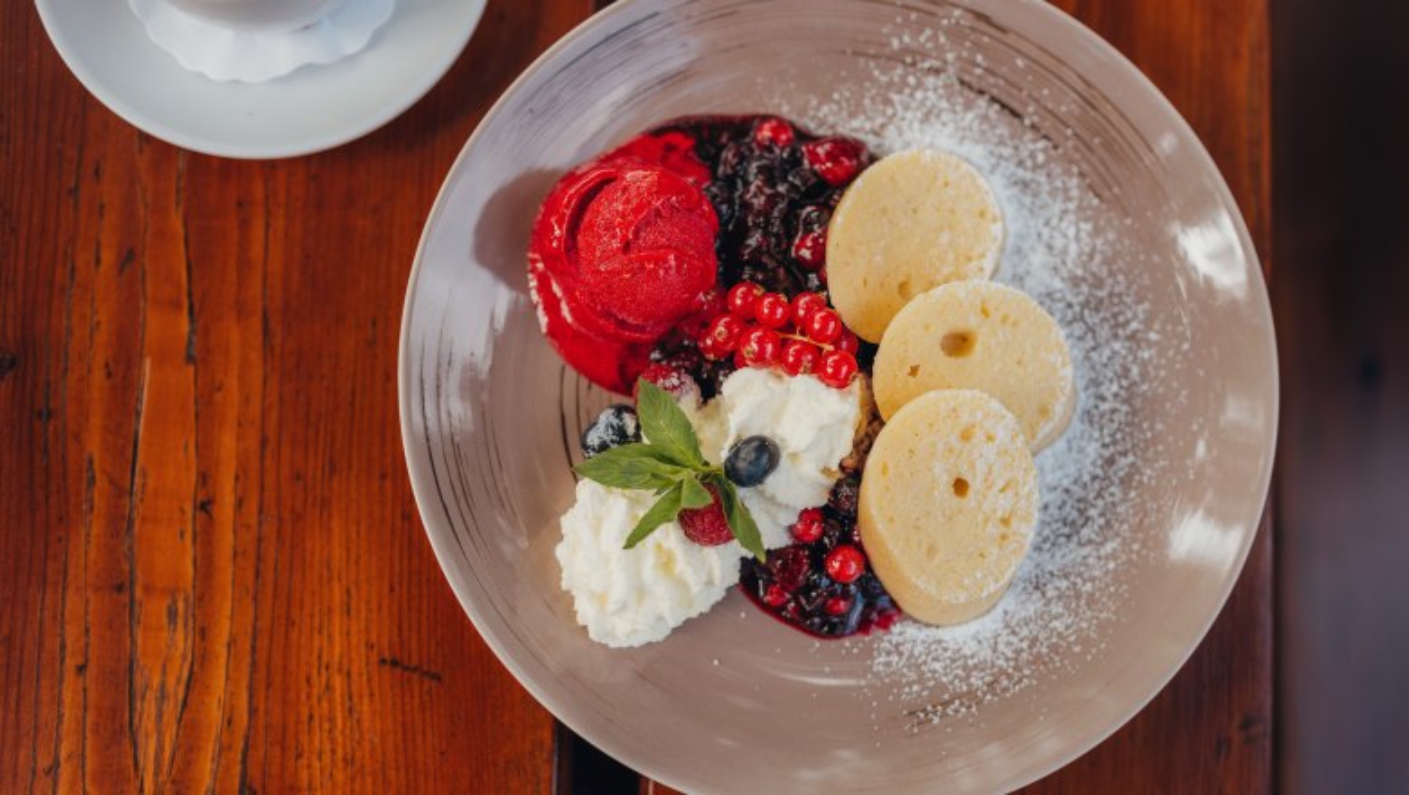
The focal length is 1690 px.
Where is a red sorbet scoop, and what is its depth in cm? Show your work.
Pixel: (620, 264)
Edges: (587, 376), (649, 163)
Span in the image = √((649 - 587)² + (376 - 163)²) = 222 px
True span ≈ 6.8 cm
Distance from the camera = focal length × true span / span in the image = 1690 × 6.8 / 222 = 51.8 cm
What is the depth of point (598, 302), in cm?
52.2
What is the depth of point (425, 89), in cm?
52.2
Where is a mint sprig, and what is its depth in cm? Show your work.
Pixel: (671, 470)
Edges: (636, 414), (763, 555)
Span in the image = √((763 - 636)² + (555 - 414)²) = 190 px
True span ≈ 5.5 cm
Distance from the camera = focal length × true span / span in the image = 1690 × 5.5 / 190 = 48.9 cm
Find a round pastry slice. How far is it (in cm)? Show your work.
Pixel: (949, 505)
Edges: (938, 622), (958, 391)
Span in the image = √((958 - 938)² + (622 - 391)²) = 232 px
True span ≈ 6.9 cm
Distance from the camera = focal length × true span / span in the image = 1690 × 6.9 / 232 = 50.3 cm
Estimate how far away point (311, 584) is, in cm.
53.0
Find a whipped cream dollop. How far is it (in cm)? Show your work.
Pixel: (669, 553)
Edges: (578, 618), (860, 380)
Span in the image = √((860 - 578)² + (618 - 380)²) = 369 px
True span ≈ 11.1 cm
Distance from the camera = focal length × true span / span in the image = 1690 × 11.1 / 369 = 50.8 cm
